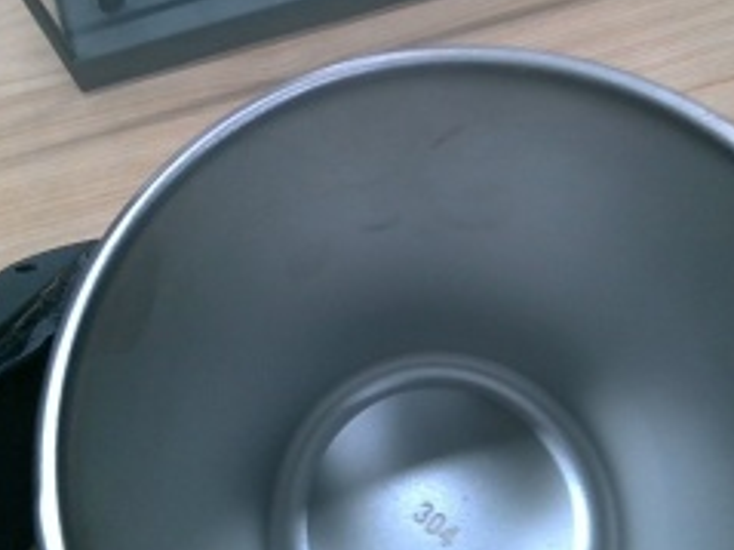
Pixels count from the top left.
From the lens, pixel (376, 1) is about 22.8 cm away.
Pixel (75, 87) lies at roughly 22.9 cm from the camera.
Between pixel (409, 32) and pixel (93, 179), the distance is 11.7 cm.
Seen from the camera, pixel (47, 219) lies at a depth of 20.4 cm.
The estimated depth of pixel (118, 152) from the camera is 21.4 cm.
